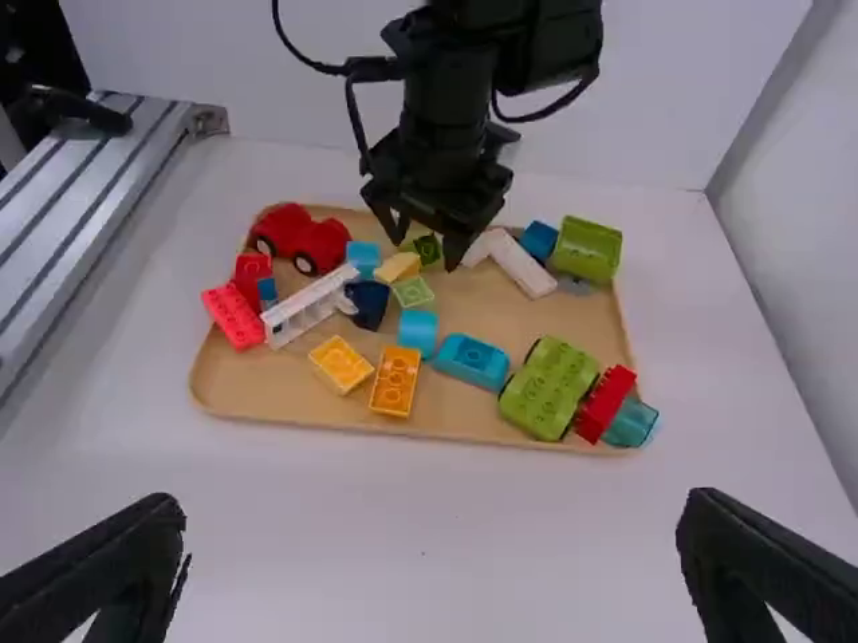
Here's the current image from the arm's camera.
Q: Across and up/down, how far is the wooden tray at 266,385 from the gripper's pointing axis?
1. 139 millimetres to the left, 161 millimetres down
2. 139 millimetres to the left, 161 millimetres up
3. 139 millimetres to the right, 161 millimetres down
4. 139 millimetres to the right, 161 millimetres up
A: 1
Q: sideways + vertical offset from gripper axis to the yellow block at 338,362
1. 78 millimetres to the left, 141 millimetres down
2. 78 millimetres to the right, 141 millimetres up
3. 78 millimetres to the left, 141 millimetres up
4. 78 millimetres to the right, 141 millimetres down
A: 1
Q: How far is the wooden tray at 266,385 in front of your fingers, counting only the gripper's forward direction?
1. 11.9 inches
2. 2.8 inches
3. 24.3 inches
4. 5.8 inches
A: 1
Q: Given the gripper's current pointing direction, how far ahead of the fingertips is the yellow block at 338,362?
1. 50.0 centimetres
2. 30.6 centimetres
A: 2
